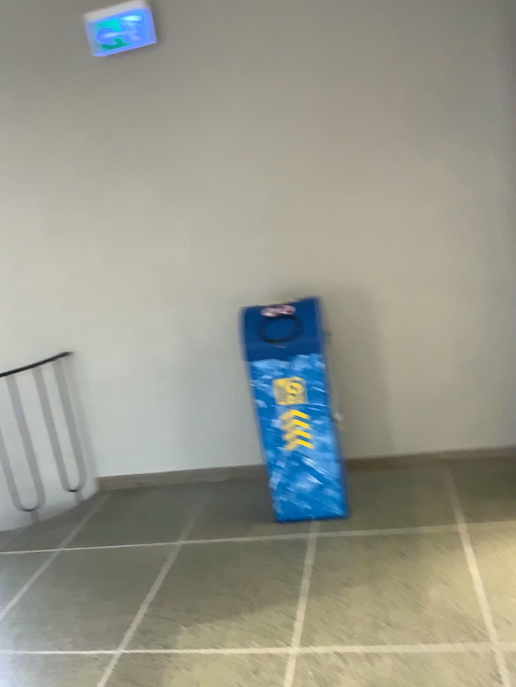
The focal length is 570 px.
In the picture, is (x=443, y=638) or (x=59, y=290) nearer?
(x=443, y=638)

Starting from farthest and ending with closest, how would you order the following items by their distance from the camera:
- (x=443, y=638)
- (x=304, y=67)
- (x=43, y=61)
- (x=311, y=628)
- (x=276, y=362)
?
(x=43, y=61) → (x=304, y=67) → (x=276, y=362) → (x=311, y=628) → (x=443, y=638)

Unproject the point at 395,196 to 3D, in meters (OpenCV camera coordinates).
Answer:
(0.70, -0.75, 2.93)

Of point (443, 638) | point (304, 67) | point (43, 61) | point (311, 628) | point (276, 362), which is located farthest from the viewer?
point (43, 61)

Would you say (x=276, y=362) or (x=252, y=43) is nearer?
(x=276, y=362)

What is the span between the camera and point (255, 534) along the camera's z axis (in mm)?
2814

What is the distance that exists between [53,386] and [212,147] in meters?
1.77

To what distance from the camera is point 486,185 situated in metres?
2.83

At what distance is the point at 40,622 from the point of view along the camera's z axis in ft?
7.93

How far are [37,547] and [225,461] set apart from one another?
3.72ft

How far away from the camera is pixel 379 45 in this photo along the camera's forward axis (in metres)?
2.78

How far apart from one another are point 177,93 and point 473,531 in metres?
2.60

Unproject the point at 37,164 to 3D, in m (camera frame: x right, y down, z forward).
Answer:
(-1.26, -1.02, 3.27)

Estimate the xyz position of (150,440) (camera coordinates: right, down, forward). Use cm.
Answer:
(-68, 61, 357)

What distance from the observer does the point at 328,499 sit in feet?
9.22

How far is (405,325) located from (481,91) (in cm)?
119

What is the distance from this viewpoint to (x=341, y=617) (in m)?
2.14

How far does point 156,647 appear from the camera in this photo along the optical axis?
215 cm

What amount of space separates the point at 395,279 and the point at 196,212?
114cm

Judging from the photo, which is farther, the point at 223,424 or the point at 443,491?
the point at 223,424

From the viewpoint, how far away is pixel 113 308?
3.40 meters

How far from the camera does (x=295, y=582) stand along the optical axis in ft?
7.84

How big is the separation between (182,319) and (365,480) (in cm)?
138
